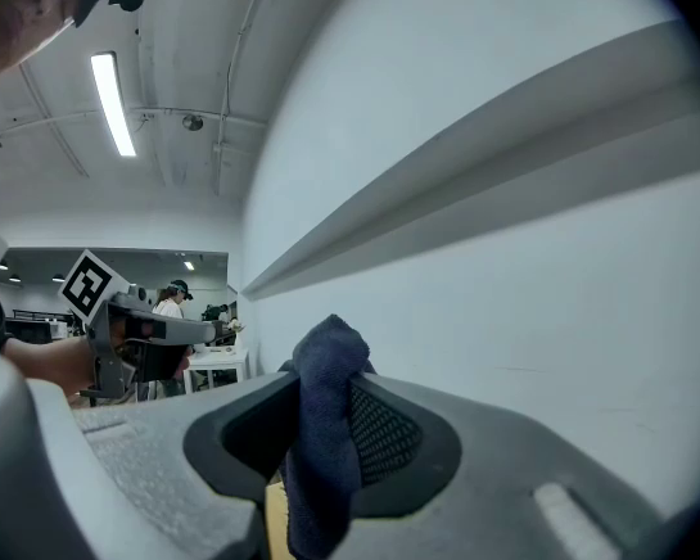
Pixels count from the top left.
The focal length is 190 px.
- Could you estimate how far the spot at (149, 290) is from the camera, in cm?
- It's about 349.9 centimetres away.
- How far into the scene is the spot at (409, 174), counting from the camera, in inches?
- Approximately 15.5 inches.
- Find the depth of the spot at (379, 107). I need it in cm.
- Depth: 38.0 centimetres.
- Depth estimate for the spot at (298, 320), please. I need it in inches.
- Its depth is about 44.6 inches.
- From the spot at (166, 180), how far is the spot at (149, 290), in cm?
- Somewhere around 346.9 centimetres.
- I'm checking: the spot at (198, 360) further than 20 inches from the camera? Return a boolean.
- true
